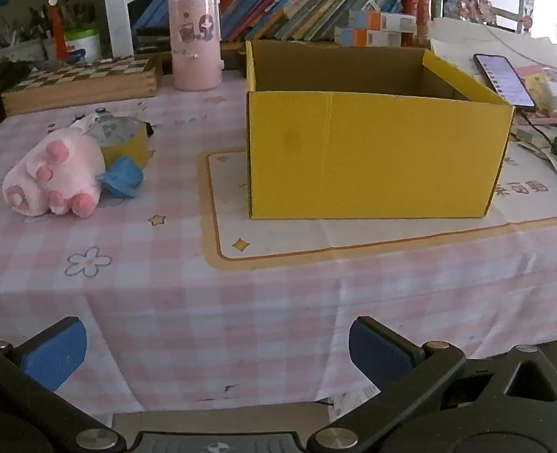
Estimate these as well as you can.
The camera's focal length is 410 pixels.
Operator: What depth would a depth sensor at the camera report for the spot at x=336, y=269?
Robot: 0.325 m.
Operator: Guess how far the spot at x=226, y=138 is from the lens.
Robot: 0.512 m.
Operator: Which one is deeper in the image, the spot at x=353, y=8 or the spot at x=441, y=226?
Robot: The spot at x=353, y=8.
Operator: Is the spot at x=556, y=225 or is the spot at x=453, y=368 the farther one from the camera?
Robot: The spot at x=556, y=225.
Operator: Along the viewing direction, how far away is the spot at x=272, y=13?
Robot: 0.816 m.
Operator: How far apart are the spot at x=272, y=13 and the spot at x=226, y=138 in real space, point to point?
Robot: 0.470 m.
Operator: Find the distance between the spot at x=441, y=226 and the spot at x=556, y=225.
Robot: 0.160 m.
